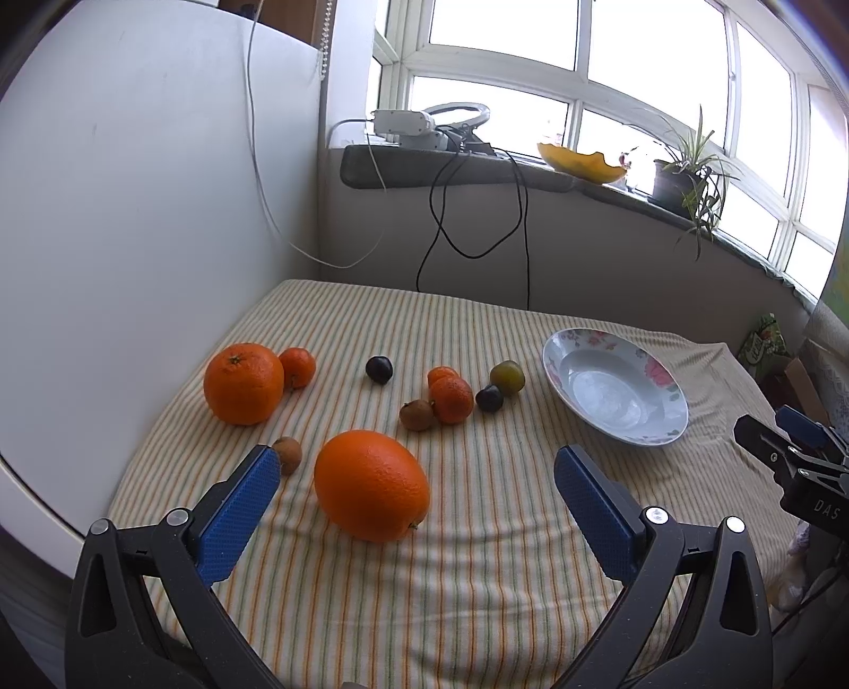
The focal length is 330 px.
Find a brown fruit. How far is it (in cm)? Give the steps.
Location: (417, 415)
Edge pixels: (400, 421), (433, 410)
Apparent size = sqrt((433 - 400)^2 + (421 - 410)^2) = 35 px
Physical size: about 2.7 cm
Distance = focal length * physical size / apparent size = 330 * 2.7 / 35 = 25.5 cm
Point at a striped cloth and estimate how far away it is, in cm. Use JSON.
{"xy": [496, 592], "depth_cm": 15.1}
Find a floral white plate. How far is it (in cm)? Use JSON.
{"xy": [605, 379], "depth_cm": 32.0}
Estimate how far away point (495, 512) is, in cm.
20.1
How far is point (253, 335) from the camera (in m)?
0.341
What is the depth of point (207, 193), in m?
0.260
